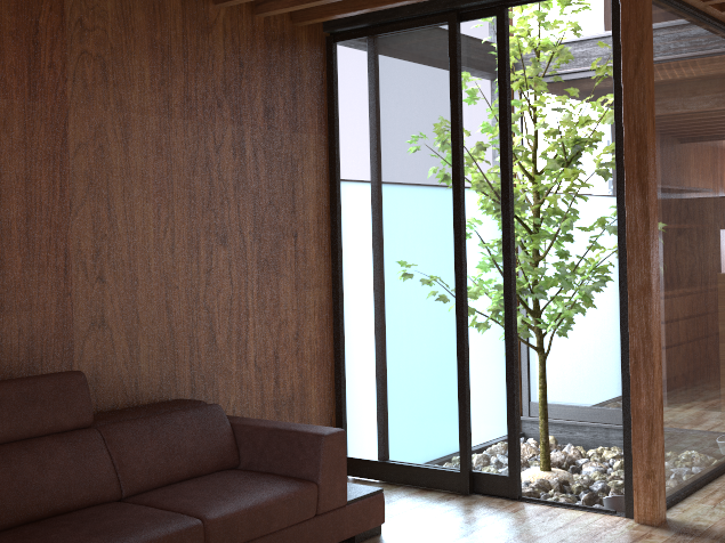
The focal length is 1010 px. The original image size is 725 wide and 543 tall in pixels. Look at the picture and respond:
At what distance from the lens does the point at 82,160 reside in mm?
3903

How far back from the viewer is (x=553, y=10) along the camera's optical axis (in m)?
6.72

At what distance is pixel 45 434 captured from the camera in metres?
3.47

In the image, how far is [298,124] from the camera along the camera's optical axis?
16.4 feet

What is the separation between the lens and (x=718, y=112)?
5.32 m

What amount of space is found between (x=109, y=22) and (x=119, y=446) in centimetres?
169

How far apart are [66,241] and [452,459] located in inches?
83.7

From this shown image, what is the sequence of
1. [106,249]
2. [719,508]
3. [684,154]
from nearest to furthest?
[106,249]
[719,508]
[684,154]

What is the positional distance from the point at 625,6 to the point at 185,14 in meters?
1.87

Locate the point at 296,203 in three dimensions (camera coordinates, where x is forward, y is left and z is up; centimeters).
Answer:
(499, 33, 34)

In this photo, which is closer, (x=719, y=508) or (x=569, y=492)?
(x=719, y=508)

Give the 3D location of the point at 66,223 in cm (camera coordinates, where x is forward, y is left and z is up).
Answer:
(384, 114, 19)

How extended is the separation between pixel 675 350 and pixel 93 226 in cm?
266

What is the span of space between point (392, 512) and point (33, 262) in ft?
6.32

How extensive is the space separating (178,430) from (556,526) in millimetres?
1625

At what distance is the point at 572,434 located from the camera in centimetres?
674

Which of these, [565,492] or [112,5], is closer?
[112,5]

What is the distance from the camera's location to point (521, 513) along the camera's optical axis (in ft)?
14.7

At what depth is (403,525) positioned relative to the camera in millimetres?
4327

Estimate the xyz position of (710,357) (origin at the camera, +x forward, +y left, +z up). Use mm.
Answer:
(5150, -1716, -424)

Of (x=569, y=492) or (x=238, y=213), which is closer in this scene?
(x=238, y=213)

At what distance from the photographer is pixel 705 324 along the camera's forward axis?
509 cm

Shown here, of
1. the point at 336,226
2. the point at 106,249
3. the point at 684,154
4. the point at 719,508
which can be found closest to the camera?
the point at 106,249
